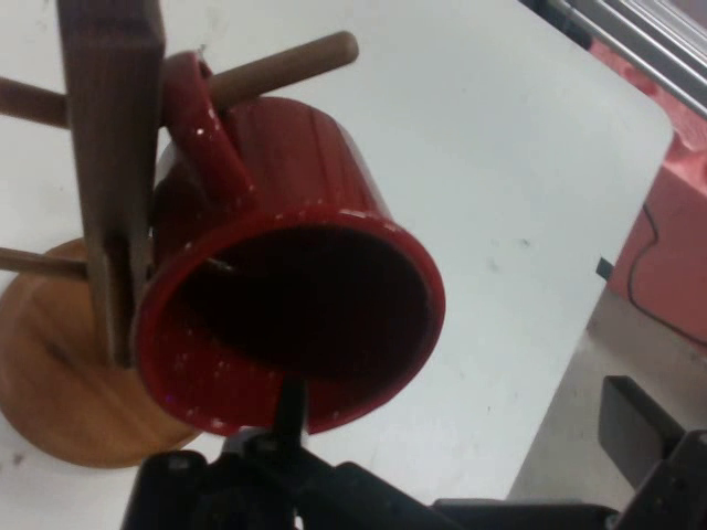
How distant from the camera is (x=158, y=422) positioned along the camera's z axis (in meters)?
0.413

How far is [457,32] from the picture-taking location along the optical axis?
63.4 centimetres

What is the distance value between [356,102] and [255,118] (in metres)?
0.342

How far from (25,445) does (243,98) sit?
0.993ft

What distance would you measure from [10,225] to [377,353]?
308mm

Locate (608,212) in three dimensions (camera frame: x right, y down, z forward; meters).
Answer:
(0.228, -0.047, 0.605)

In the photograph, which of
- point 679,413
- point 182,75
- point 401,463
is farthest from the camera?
point 679,413

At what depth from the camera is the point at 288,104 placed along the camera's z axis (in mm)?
252

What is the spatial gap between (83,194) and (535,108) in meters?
0.499

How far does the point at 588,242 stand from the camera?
23.03 inches

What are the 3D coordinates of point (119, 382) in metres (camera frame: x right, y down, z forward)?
(-0.145, 0.073, 0.416)

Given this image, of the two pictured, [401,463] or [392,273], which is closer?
[392,273]

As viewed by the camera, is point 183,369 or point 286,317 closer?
point 183,369

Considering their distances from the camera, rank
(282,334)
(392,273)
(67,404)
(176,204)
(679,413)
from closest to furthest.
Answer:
(176,204) < (392,273) < (282,334) < (67,404) < (679,413)

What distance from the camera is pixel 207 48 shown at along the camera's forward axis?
0.546 meters

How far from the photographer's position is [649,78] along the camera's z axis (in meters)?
0.883

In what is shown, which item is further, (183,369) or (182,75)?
(183,369)

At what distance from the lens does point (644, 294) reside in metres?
1.267

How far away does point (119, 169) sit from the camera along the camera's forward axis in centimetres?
20.3

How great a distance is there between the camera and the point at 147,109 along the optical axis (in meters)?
0.178

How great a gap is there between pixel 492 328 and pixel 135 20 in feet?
1.361

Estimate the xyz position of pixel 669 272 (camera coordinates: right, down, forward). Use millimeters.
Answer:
(558, 14, 1192)

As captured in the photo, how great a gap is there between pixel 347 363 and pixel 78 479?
0.751 ft
